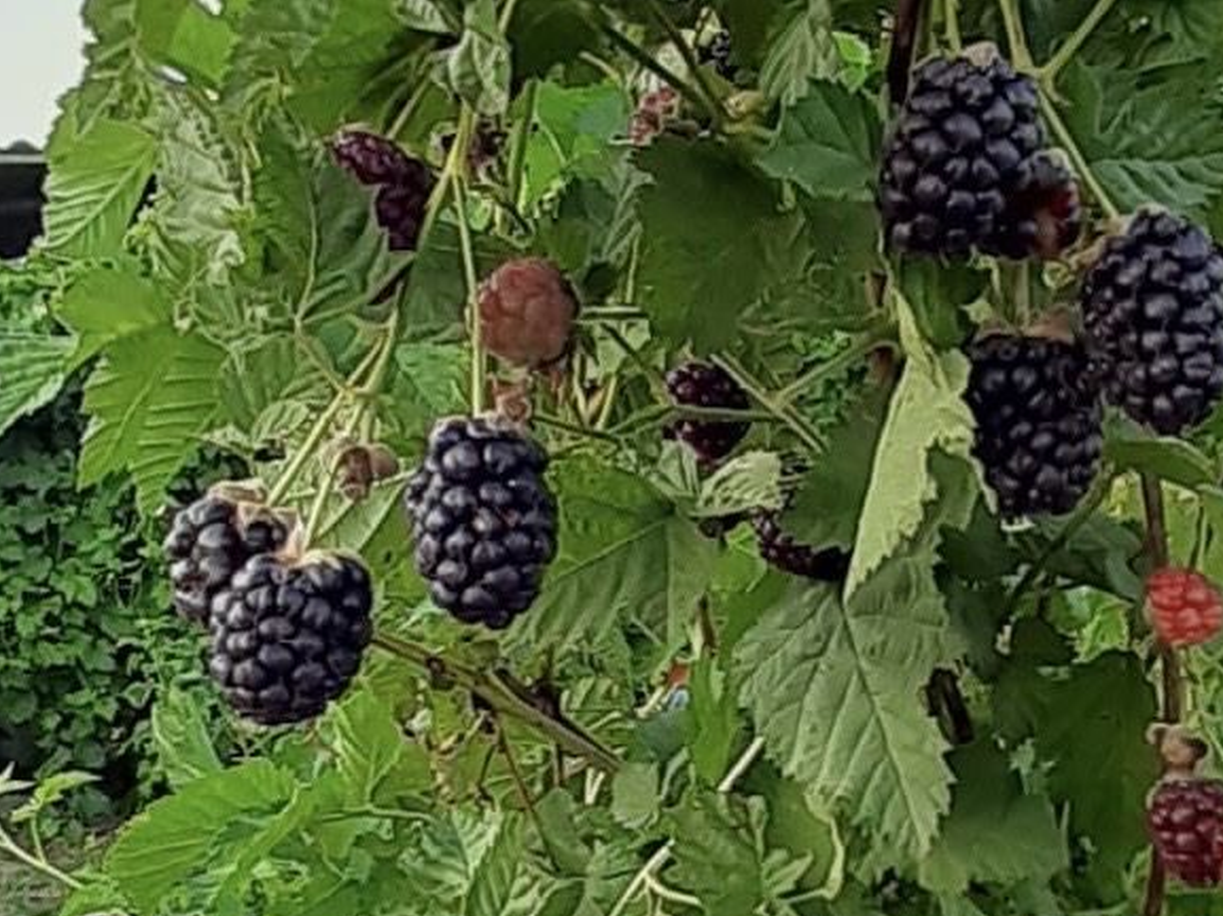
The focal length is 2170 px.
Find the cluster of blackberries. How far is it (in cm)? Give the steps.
Pixel: (268, 609)
Endpoints: (191, 501), (335, 696)
Size in the image = √((335 − 191)² + (696 − 501)²) = 242 px
Real size ≈ 3.5 cm
Distance = focal length × real size / size in the image = 2170 × 3.5 / 242 = 31.4 cm
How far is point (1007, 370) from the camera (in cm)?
31.4
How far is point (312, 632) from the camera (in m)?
0.31
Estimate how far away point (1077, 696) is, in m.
0.36
